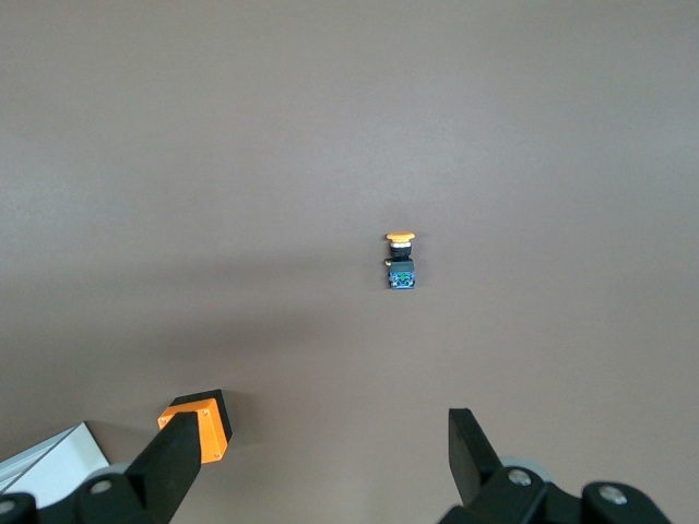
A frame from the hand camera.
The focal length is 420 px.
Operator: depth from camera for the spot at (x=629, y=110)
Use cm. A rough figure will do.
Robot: 59 centimetres
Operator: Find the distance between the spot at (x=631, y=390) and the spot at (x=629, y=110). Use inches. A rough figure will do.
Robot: 16 inches
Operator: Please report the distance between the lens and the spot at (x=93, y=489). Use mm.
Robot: 102 millimetres
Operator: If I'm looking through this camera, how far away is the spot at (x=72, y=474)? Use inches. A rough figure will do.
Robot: 22 inches
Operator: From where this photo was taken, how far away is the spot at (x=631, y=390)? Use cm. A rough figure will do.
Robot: 65 centimetres
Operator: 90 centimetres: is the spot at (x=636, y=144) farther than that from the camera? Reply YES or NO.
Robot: NO
